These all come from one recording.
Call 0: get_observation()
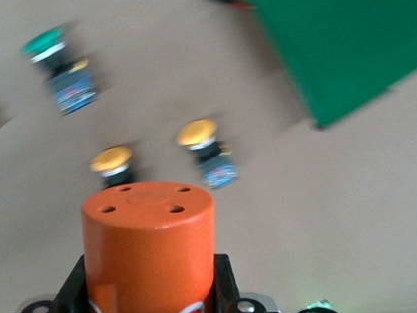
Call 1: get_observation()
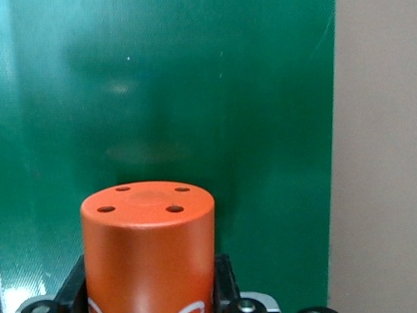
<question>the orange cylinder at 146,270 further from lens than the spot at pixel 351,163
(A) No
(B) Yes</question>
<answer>A</answer>
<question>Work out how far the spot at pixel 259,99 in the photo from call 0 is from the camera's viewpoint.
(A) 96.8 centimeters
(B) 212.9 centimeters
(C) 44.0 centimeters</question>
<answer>C</answer>
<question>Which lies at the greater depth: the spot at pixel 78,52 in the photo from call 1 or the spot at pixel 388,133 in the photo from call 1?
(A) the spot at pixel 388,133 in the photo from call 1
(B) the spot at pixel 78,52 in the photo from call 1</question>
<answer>A</answer>
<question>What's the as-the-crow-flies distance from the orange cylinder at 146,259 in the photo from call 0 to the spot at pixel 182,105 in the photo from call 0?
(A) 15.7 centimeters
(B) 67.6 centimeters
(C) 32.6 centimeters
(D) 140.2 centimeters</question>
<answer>C</answer>
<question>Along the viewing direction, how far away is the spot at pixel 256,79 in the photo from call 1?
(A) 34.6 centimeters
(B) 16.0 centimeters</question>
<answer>B</answer>
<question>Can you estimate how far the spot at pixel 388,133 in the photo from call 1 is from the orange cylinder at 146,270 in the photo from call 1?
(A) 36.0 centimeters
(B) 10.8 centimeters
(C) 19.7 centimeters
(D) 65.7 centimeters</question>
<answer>C</answer>
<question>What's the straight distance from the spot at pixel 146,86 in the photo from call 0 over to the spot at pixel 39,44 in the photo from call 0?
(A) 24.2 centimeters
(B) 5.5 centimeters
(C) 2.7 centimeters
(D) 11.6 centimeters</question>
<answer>D</answer>
